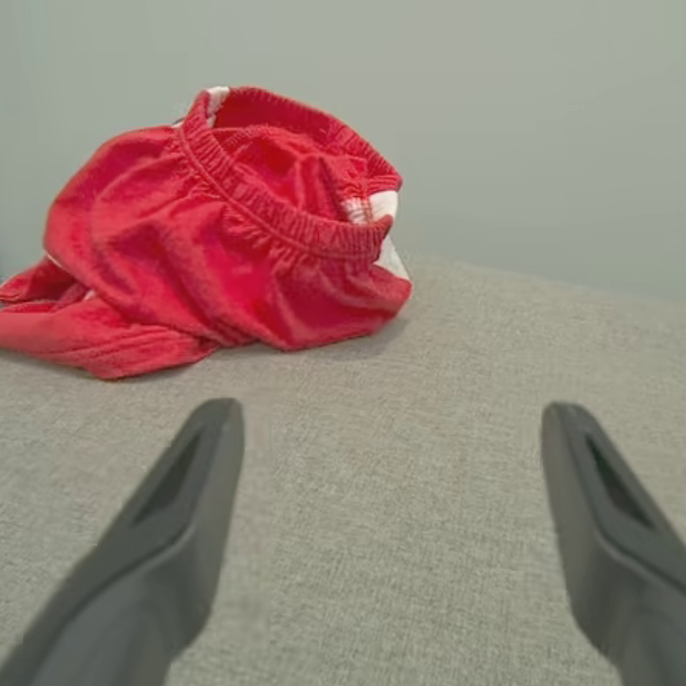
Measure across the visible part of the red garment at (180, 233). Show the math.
Physical size ≈ 12.6 cm
Endpoints: (163, 126), (200, 358)
Size in pixels = √((200 − 163)² + (358 − 126)²) = 235 px
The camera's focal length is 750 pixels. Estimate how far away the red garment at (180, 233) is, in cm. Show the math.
Distance from the camera = focal length × physical size / size in pixels = 750 × 12.6 / 235 = 40.2 cm
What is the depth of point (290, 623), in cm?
24.2
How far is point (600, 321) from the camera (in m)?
0.44
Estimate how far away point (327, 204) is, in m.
0.38
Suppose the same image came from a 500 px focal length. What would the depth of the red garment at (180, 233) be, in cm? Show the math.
Distance from the camera = focal length × physical size / size in pixels = 500 × 12.6 / 235 = 26.8 cm
